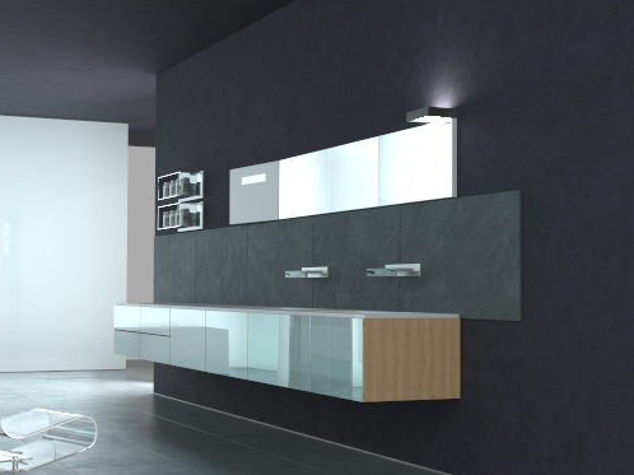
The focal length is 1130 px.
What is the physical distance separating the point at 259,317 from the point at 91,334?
8.71 meters

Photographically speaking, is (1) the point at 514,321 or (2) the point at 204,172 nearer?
(1) the point at 514,321

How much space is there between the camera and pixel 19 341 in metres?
16.3

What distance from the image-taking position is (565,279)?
6.62 m

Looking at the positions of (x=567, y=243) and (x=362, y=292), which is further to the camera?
(x=362, y=292)

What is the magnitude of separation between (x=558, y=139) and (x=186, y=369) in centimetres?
655

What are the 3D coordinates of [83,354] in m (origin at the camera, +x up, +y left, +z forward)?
(-1.76, 3.51, 16.77)

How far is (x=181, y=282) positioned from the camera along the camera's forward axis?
40.7 ft

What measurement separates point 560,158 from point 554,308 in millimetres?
879

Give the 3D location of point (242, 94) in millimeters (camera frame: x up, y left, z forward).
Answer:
(1392, 730, 11021)

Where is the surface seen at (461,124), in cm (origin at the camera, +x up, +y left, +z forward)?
(76, -96, 761)

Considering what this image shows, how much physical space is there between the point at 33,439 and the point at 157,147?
507 cm

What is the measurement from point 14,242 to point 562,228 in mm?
11351

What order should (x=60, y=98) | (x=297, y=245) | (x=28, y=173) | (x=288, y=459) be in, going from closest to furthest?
1. (x=288, y=459)
2. (x=297, y=245)
3. (x=60, y=98)
4. (x=28, y=173)

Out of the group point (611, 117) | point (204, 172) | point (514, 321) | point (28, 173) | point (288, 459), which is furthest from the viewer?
point (28, 173)

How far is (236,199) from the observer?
10794mm

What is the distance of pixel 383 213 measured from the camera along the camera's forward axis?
847cm

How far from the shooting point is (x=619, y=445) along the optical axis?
20.3 feet

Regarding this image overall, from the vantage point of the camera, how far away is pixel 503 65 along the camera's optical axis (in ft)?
23.7

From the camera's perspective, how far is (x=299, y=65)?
9870 mm

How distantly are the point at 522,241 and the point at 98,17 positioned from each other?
5.28 m

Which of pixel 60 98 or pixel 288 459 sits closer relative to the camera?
pixel 288 459

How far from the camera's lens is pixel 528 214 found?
6936mm
